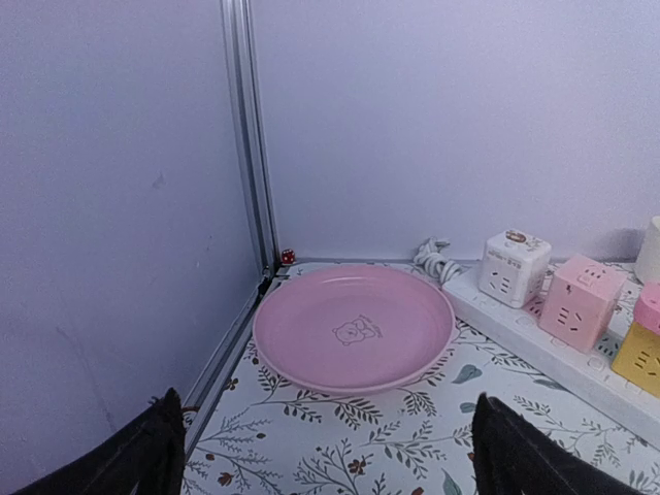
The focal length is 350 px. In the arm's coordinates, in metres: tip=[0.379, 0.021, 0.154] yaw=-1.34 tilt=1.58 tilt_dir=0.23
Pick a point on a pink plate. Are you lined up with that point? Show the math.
Pink plate: pixel (354, 330)
Spot straight below the gripper: below the picture
Error right in the picture: about 0.017 m
Error up in the picture: about 0.220 m
Picture right, in the arm's axes = (cos(yaw), sin(yaw)) = (cos(-1.34), sin(-1.34)) = (0.229, -0.973)
Picture up, in the arm's axes = (-sin(yaw), cos(yaw)) = (0.973, 0.229)
Move = error right * picture right + error up * picture up = 0.017 * (0.229, -0.973) + 0.220 * (0.973, 0.229) = (0.218, 0.034) m
Target = tip + move = (0.379, 0.021) + (0.218, 0.034) = (0.597, 0.055) m
Distance to move = sqrt(0.218^2 + 0.034^2) = 0.221 m
Lined up (within 0.02 m)? 0.221 >= 0.02, so no
